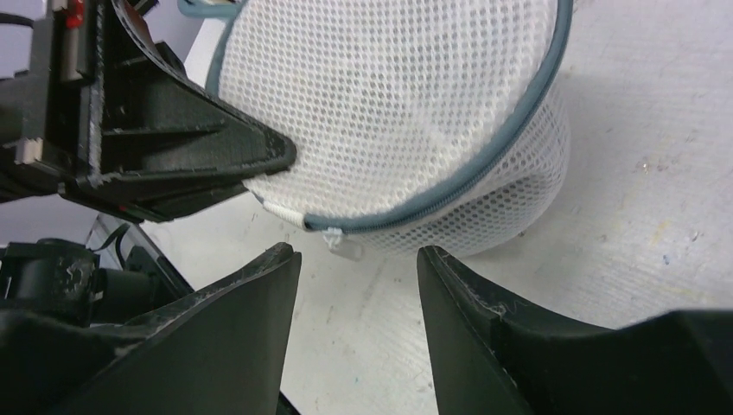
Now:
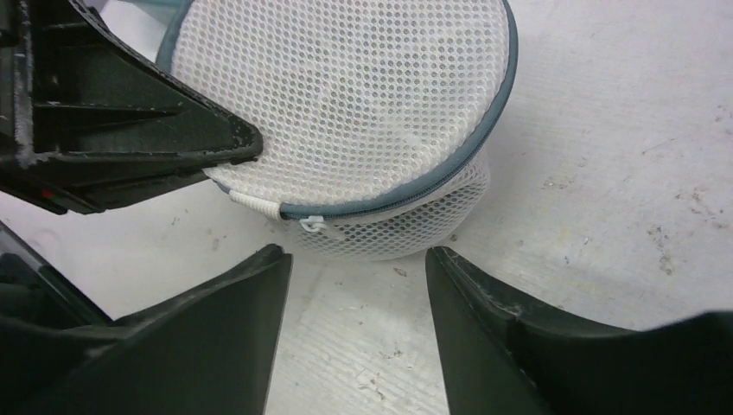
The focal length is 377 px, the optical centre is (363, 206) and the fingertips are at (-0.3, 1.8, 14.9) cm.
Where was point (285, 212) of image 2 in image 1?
[309, 223]
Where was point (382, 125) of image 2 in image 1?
[409, 123]
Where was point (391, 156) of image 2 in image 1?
[412, 160]
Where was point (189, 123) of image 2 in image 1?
[229, 138]
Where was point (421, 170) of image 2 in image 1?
[439, 176]
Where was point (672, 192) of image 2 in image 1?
out of view
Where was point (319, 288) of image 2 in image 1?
[378, 284]
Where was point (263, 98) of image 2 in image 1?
[298, 106]
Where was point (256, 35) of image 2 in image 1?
[291, 43]
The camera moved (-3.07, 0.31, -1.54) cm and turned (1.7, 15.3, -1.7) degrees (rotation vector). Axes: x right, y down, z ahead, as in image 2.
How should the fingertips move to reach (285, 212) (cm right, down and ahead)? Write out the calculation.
Same point in image 1: (309, 223)
Lens distortion: small
Corrected for the turn = (309, 223) rotated by (-1.7, -15.3, 1.7) degrees = (199, 233)
Shift in x = 199 - 285 = -86 px
Pixels from centre = 199 - 363 = -164 px
Depth = (focal length * move right - pixels from centre * move ahead) / shift = (377 * (-3.07) - (-164) * (-1.54)) / (-86) = (-1157.39 - 252.56) / (-86) = -1409.95 / (-86) = 16.4 cm
Right of the camera = (x - centre x) * depth / focal length = (285 - 363) * 16.4 / 377 = -3.4 cm
Down from the camera = (y - centre y) * depth / focal length = (212 - 206) * 16.4 / 377 = 0.3 cm
Offset = (right, down, depth) - fingertips = (-3.4, 0.3, 16.4) - (-0.3, 1.8, 14.9) = (-3.1, -1.5, 1.5) cm
Would closing now pinch that exact spot? no
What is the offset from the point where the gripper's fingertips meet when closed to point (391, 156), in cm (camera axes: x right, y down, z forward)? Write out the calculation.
Same point in image 1: (412, 160)
Lens distortion: small
Corrected for the turn = (412, 160) rotated by (-1.7, -15.3, 1.7) degrees = (312, 171)
Shift in x = 312 - 391 = -79 px
Pixels from centre = 312 - 363 = -51 px
Depth = (focal length * move right - pixels from centre * move ahead) / shift = (377 * (-3.07) - (-51) * (-1.54)) / (-79) = (-1157.39 - 78.54) / (-79) = -1235.93 / (-79) = 15.6 cm
Right of the camera = (x - centre x) * depth / focal length = (391 - 363) * 15.6 / 377 = 1.2 cm
Down from the camera = (y - centre y) * depth / focal length = (156 - 206) * 15.6 / 377 = -2.1 cm
Offset = (right, down, depth) - fingertips = (1.2, -2.1, 15.6) - (-0.3, 1.8, 14.9) = (1.5, -3.9, 0.7) cm
Would closing now pinch that exact spot? no
